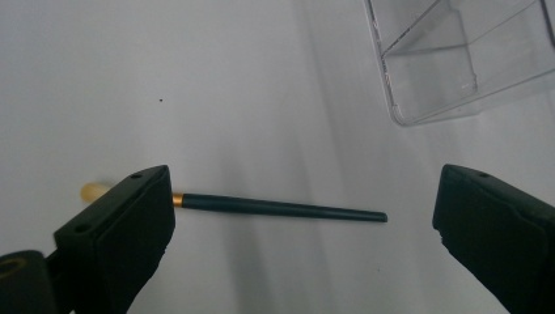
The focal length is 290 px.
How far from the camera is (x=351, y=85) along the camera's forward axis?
0.164 metres

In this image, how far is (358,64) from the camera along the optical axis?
165mm

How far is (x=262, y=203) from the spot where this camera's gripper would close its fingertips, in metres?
0.042

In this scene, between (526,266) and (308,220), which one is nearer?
(526,266)

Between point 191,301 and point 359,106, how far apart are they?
137mm

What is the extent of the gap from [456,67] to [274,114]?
0.375 ft

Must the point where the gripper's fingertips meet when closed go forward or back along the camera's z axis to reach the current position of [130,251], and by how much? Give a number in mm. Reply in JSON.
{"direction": "back", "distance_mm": 51}

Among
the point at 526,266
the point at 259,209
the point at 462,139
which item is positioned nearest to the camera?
the point at 526,266

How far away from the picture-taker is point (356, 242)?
0.154 m

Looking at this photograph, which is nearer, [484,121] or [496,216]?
[496,216]

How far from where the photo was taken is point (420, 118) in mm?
164

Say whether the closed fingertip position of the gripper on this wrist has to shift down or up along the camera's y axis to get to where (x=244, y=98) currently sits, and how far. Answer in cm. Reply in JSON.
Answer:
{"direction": "up", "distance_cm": 3.8}

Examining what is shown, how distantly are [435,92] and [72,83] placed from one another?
0.200 metres

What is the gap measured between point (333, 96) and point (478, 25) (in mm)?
104

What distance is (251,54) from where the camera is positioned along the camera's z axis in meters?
0.159

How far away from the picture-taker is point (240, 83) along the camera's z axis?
0.513 ft

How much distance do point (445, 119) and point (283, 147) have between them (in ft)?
0.325

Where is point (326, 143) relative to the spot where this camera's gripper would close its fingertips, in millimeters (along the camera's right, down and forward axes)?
(19, -14, 46)

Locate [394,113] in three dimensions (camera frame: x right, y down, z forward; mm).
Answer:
(68, -25, 163)

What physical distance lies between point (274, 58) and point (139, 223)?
0.402 ft

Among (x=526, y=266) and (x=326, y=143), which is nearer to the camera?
(x=526, y=266)

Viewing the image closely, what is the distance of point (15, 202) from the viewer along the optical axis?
0.451 feet

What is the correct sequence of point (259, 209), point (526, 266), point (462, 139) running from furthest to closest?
point (462, 139) → point (259, 209) → point (526, 266)

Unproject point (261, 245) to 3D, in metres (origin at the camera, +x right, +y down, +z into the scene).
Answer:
(-0.008, 0.046, 0.148)

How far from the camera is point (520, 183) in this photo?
169 mm

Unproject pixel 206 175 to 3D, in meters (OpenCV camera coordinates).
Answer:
(-0.037, 0.010, 0.149)

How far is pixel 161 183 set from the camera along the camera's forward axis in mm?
76
